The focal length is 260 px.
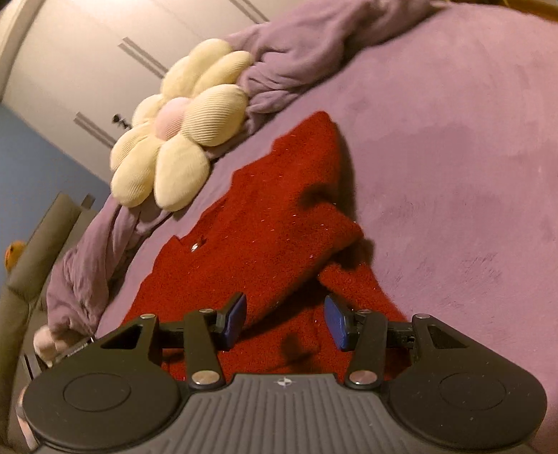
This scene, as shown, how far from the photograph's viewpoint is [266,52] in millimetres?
495

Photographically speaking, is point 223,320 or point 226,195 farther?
point 226,195

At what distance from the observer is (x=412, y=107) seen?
22.5 cm

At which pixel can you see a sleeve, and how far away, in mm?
(316, 230), 179 mm

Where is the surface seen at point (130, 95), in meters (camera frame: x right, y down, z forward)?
(-1.194, -1.062, 1.728)

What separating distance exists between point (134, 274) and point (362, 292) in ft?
2.27

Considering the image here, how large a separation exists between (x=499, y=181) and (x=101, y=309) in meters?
1.03

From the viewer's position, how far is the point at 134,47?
147.8 cm

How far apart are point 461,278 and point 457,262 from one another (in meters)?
0.01

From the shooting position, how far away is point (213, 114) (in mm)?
523

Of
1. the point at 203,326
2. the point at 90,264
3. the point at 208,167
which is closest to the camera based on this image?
the point at 203,326

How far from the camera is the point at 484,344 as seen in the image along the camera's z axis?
0.303ft

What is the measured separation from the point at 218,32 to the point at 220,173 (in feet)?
5.46

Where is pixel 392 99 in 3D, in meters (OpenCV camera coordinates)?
(0.125, -0.143, 0.255)

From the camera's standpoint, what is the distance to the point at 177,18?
1.40m

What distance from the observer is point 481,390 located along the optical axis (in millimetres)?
40

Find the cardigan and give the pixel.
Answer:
(267, 236)

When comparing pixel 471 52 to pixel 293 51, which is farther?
pixel 293 51

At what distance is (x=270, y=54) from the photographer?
0.48 m
